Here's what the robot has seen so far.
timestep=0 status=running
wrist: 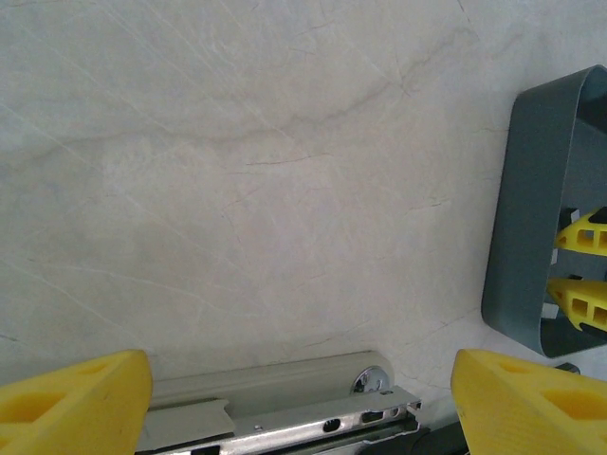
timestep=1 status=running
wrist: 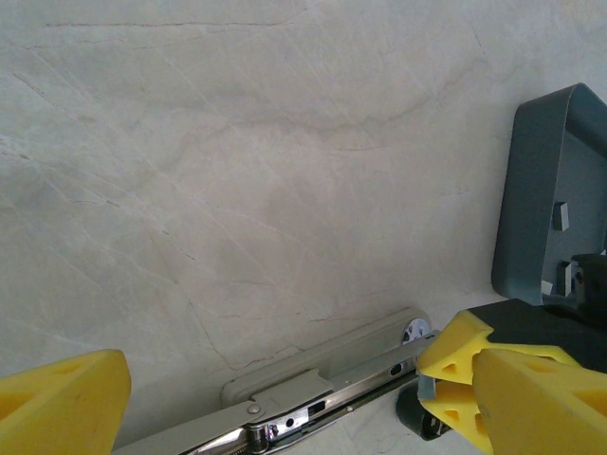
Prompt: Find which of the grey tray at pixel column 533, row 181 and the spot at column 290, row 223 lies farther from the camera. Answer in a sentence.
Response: Of the grey tray at pixel column 533, row 181 and the spot at column 290, row 223, the one farther from the camera is the grey tray at pixel column 533, row 181.

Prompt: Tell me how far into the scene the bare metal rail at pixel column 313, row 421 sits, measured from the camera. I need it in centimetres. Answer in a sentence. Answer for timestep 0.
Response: The depth of the bare metal rail at pixel column 313, row 421 is 15.1 centimeters.

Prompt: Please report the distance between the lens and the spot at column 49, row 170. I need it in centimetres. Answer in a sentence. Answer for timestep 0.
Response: From the lens, the spot at column 49, row 170 is about 11.7 centimeters away.

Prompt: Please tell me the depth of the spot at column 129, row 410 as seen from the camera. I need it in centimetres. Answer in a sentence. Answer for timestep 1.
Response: The spot at column 129, row 410 appears at a camera distance of 15.6 centimeters.

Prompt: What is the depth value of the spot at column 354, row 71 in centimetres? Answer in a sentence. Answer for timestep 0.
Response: Relative to the camera, the spot at column 354, row 71 sits at a depth of 17.6 centimeters.

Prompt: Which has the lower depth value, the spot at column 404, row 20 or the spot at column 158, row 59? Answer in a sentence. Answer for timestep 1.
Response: Between the spot at column 404, row 20 and the spot at column 158, row 59, the one closer to the camera is the spot at column 158, row 59.

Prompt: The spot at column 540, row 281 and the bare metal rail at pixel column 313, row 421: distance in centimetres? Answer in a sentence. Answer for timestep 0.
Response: The straight-line distance between the spot at column 540, row 281 and the bare metal rail at pixel column 313, row 421 is 16.2 centimeters.

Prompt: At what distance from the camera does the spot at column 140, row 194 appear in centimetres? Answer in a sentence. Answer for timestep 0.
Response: The spot at column 140, row 194 sits 13.2 centimeters from the camera.

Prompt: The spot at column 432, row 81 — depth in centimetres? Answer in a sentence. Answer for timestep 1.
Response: The spot at column 432, row 81 appears at a camera distance of 25.1 centimeters.

